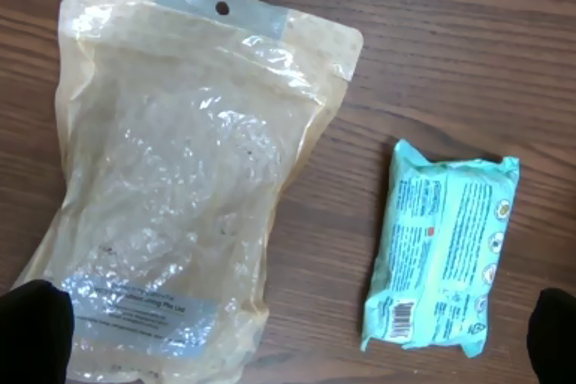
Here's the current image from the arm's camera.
### side-to-side offset of the teal packet located at (x=451, y=196) from fingertips
Measure in centimetres. Roughly is fine.
right: 9

### I want to know how far the teal packet located at (x=451, y=196) is from the camera. Measure in centimetres. Roughly is fine. Just the number.
28

